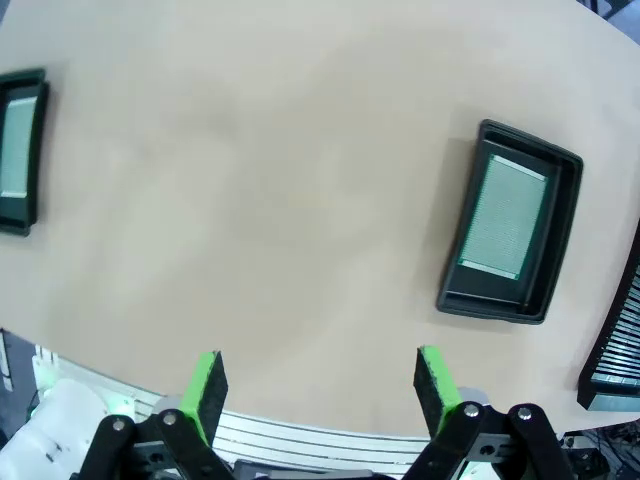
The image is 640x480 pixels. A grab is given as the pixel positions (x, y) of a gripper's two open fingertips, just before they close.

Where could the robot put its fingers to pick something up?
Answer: [[426, 237], [476, 240]]

